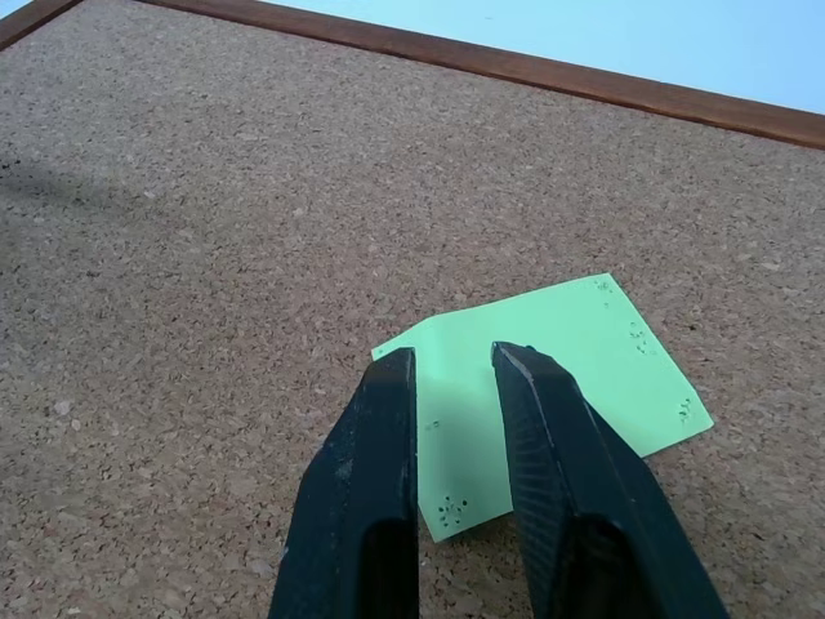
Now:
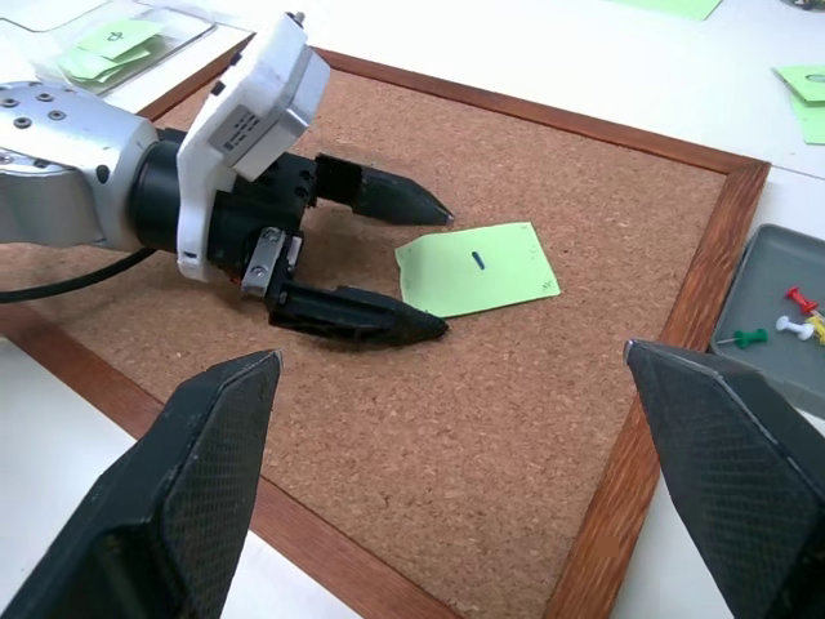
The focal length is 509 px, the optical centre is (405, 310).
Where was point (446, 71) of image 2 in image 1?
[403, 21]
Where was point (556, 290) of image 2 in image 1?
[705, 419]
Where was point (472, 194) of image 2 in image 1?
[493, 221]
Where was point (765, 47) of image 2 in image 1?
out of view
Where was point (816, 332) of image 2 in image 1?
out of view
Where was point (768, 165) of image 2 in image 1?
out of view
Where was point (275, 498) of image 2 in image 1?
out of view
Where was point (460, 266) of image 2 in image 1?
hidden
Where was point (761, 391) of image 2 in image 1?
on the gripper
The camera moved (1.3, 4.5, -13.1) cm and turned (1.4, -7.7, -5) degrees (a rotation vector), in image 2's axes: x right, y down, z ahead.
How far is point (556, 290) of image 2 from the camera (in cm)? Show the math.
Same point in image 1: (705, 419)
Lens distortion: small
With the camera's turn undone = (705, 419) rotated by (-1.4, 7.7, 5) degrees = (795, 475)
Parallax in x = 795 - 556 = 239 px
Pixels from centre = 795 - 405 = 390 px
Depth = (focal length * move right - pixels from centre * move ahead) / parallax = (509 * 1.3 - 390 * (-13.1)) / 239 = (661.7 - (-5109)) / 239 = 5770.7 / 239 = 24.1 cm
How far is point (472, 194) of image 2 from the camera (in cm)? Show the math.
Same point in image 1: (493, 221)
Lens distortion: small
With the camera's turn undone = (493, 221) rotated by (-1.4, 7.7, 5) degrees = (572, 242)
Parallax in x = 572 - 472 = 100 px
Pixels from centre = 572 - 405 = 167 px
Depth = (focal length * move right - pixels from centre * move ahead) / parallax = (509 * 1.3 - 167 * (-13.1)) / 100 = (661.7 - (-2187.7)) / 100 = 2849.4 / 100 = 28.5 cm
